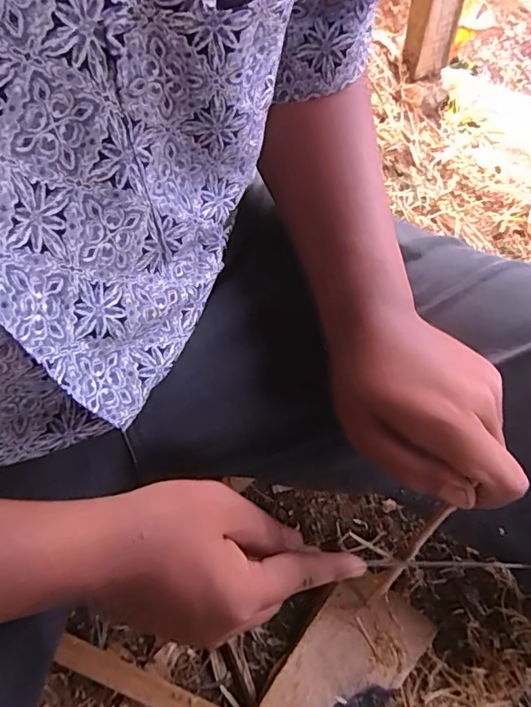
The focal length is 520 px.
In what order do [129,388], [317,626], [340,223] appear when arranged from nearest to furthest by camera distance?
1. [129,388]
2. [340,223]
3. [317,626]

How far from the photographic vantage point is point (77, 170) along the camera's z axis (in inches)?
8.54

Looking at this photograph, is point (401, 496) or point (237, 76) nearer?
point (237, 76)

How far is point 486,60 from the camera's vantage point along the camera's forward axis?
1.960 m

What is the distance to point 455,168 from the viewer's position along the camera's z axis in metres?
0.897

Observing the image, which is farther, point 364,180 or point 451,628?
point 451,628

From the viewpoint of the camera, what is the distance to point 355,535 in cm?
48.9

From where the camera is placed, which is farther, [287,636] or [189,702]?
[287,636]

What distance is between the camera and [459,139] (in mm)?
973

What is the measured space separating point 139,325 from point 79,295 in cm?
3.7

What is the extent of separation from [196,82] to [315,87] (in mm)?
115

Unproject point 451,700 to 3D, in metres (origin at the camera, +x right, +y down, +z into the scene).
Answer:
(0.147, 0.275, 0.428)

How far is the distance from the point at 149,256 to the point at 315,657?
0.337 meters

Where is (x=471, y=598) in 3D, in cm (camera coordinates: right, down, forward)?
(18.1, 21.5, 47.3)

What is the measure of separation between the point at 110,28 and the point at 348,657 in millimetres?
443

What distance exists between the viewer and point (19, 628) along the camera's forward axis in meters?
0.301

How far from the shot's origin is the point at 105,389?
10.06 inches

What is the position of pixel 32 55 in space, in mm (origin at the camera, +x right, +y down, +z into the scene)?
(-81, -104, 176)

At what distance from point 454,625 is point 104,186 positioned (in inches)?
17.69

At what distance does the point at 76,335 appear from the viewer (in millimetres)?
239

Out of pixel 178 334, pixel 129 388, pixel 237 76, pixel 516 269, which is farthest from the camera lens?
pixel 516 269

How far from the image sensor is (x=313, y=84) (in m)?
0.305

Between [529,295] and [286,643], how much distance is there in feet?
1.084
